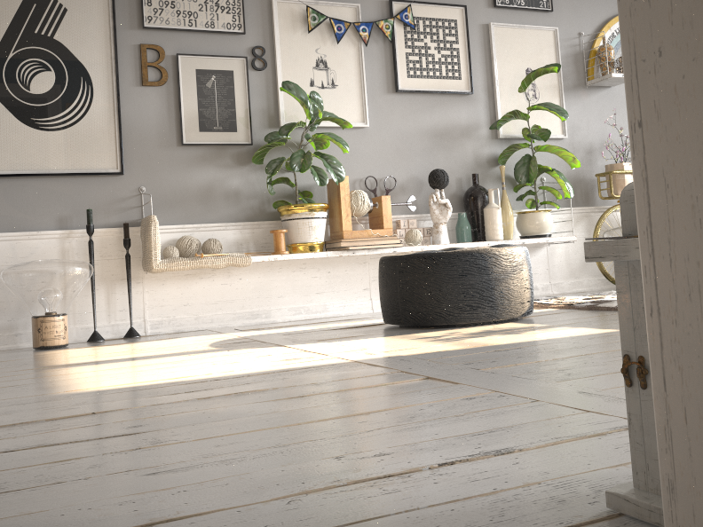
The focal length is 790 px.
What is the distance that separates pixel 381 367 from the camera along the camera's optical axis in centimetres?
235

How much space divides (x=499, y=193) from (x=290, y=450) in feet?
12.4

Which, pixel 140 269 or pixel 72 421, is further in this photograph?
pixel 140 269

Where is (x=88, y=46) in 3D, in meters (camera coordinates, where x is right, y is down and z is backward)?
(-1.43, -1.18, -4.24)

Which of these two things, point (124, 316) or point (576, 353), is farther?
point (124, 316)

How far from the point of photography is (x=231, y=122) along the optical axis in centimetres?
455

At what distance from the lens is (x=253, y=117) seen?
4630 mm

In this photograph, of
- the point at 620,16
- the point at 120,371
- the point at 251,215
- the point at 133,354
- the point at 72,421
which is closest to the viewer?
the point at 620,16

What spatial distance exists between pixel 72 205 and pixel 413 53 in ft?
7.62

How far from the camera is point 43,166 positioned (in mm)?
4145

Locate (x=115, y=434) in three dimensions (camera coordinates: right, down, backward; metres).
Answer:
(-0.48, 0.35, -1.64)

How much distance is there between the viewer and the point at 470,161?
5227 mm

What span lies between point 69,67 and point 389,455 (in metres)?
3.59

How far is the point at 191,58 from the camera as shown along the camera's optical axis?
4.47 m

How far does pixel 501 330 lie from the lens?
3.18 meters

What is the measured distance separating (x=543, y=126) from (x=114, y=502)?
480 centimetres

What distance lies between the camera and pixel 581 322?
10.8 feet

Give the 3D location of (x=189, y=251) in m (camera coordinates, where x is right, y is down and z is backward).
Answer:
(-0.89, -0.07, -4.32)

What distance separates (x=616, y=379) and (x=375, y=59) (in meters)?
3.52

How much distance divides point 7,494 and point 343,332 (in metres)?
2.45

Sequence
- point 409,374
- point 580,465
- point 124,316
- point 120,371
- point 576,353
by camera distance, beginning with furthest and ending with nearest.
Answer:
point 124,316 → point 120,371 → point 576,353 → point 409,374 → point 580,465

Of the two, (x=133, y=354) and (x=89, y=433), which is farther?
(x=133, y=354)

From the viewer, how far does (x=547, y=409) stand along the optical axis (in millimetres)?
1569
